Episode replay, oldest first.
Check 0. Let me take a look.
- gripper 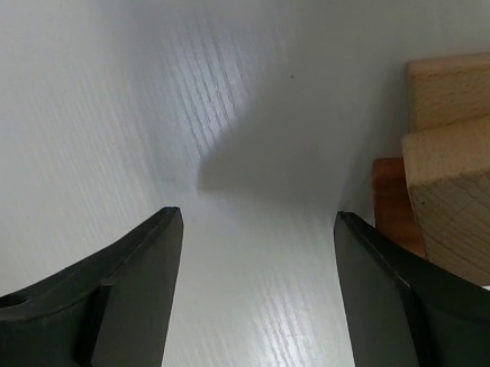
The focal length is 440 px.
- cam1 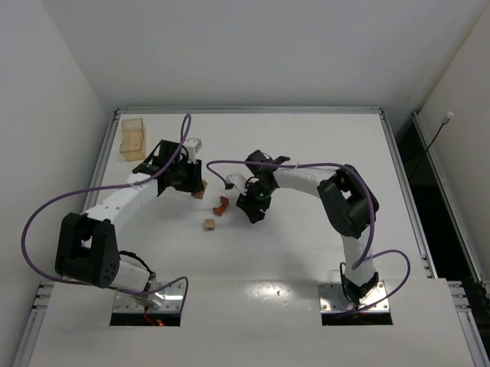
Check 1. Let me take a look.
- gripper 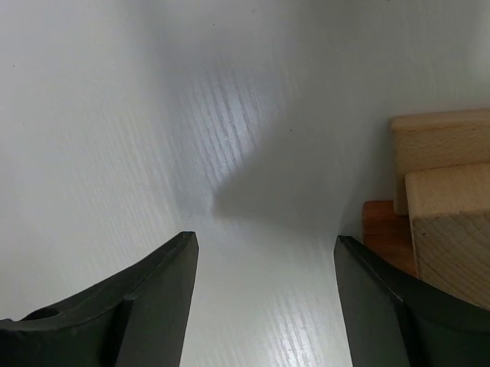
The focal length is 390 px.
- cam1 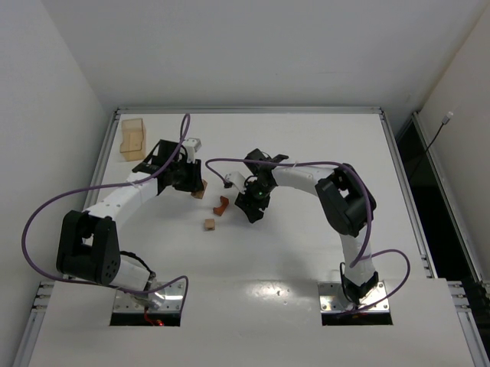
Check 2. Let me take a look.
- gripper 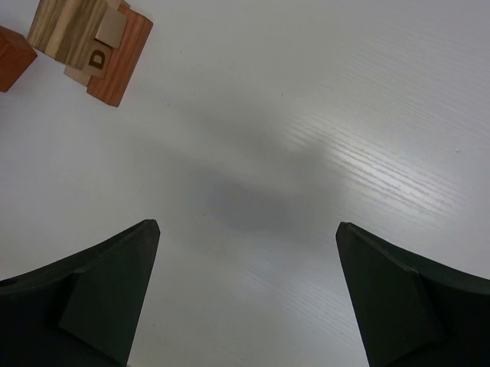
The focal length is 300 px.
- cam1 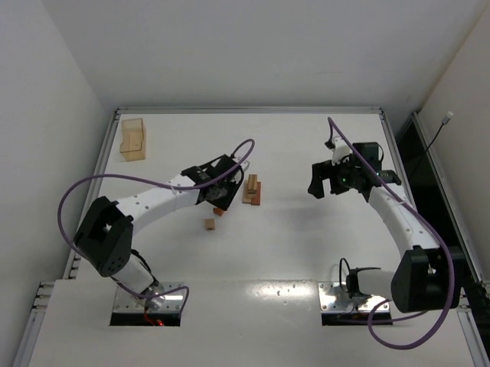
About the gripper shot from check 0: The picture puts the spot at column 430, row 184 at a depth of 3.6 inches.
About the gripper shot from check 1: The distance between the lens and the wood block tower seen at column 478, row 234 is 3.5 inches.
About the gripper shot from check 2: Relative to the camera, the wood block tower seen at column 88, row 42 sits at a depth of 9.9 inches.
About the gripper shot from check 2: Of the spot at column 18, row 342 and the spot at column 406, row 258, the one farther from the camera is the spot at column 406, row 258.
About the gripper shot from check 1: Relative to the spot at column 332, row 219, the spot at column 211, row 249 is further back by 0.9 inches.
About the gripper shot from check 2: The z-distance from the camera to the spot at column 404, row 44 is 9.7 inches.
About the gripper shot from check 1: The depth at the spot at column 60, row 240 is 7.7 inches.
